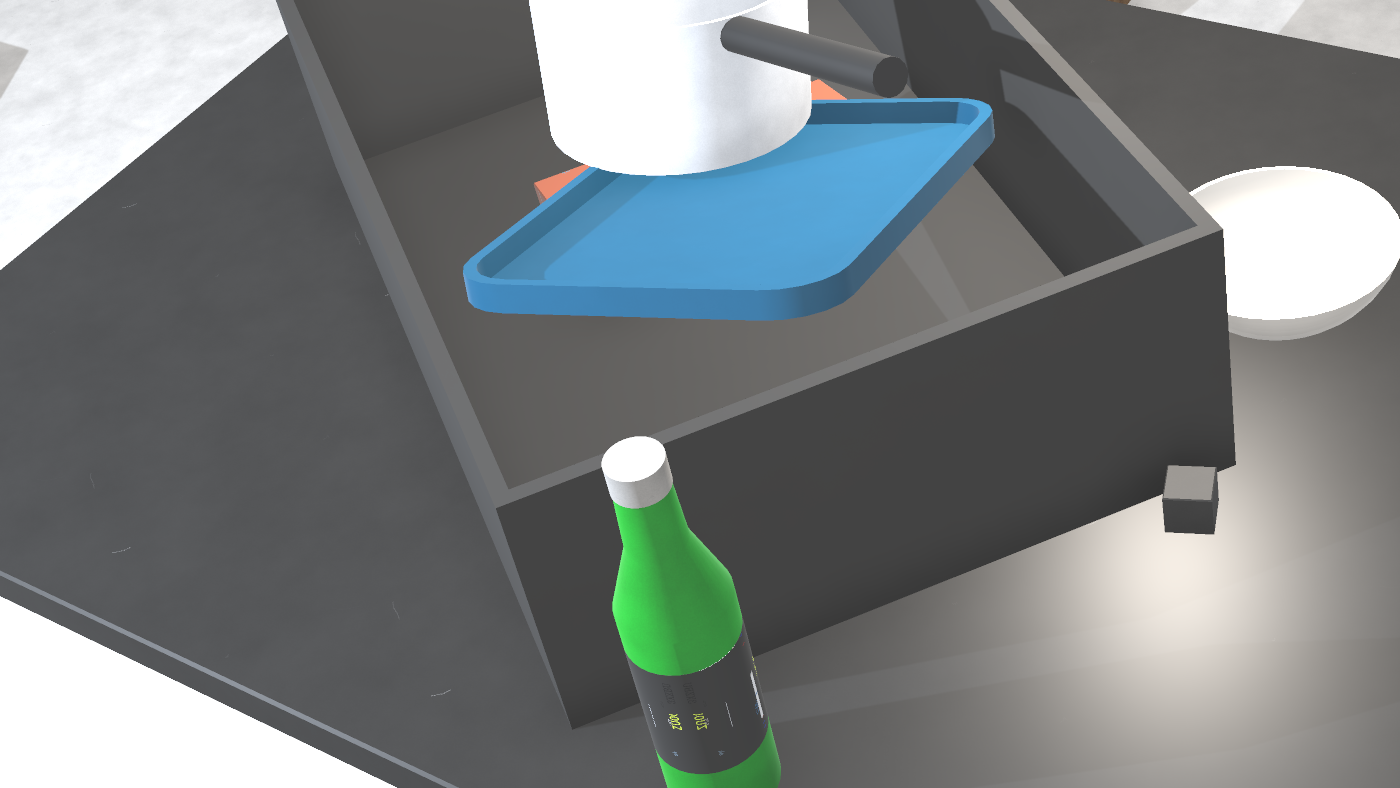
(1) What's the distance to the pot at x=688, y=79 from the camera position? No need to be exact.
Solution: approx. 1.4 m
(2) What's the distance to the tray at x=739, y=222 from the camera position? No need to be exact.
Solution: approx. 1.3 m
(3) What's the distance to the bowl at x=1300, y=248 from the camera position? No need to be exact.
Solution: approx. 1.4 m
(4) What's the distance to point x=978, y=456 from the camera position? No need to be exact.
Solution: approx. 1.3 m
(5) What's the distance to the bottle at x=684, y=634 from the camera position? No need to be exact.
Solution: approx. 1.1 m
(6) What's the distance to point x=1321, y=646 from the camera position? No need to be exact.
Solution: approx. 1.2 m
